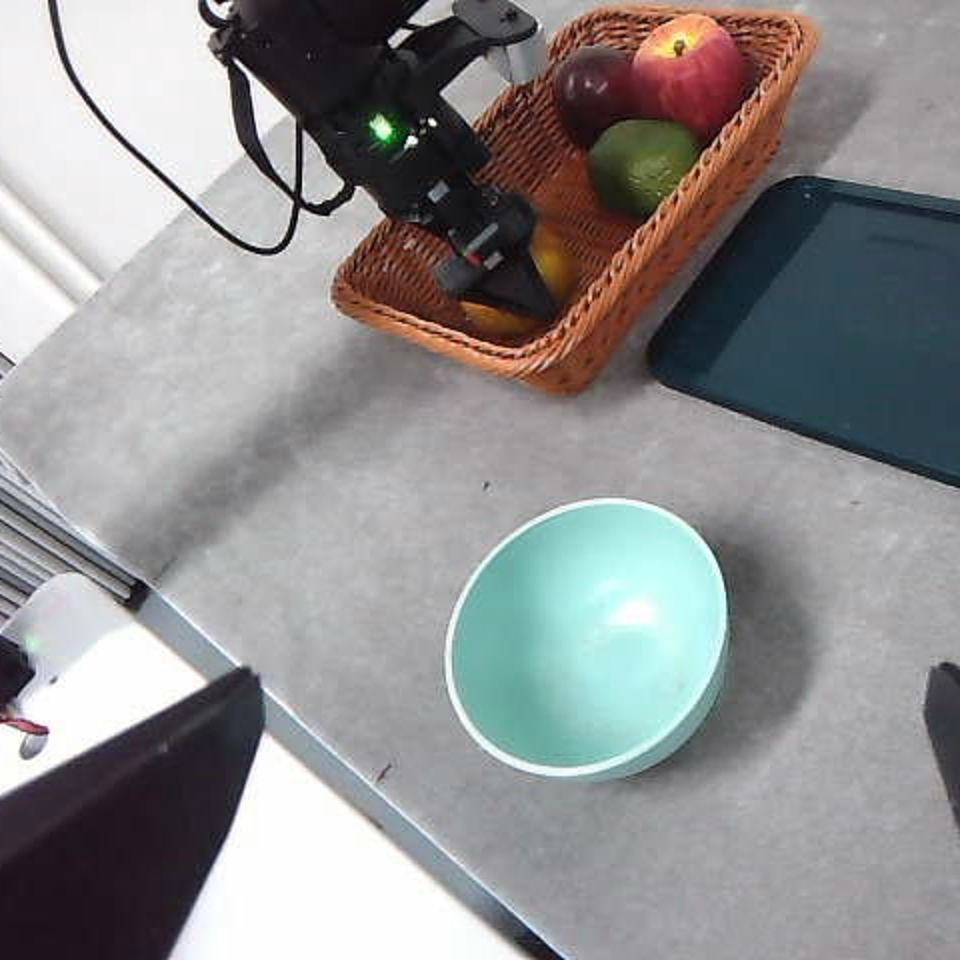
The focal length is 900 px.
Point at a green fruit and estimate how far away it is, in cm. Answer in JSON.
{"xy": [645, 165], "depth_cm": 51.9}
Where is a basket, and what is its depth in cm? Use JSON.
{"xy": [579, 331], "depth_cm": 45.3}
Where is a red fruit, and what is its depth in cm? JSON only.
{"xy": [691, 73], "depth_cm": 52.5}
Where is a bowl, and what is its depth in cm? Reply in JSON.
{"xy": [591, 637], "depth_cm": 41.7}
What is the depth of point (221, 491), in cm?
57.1
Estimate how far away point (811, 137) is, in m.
0.569
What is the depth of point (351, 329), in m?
0.621
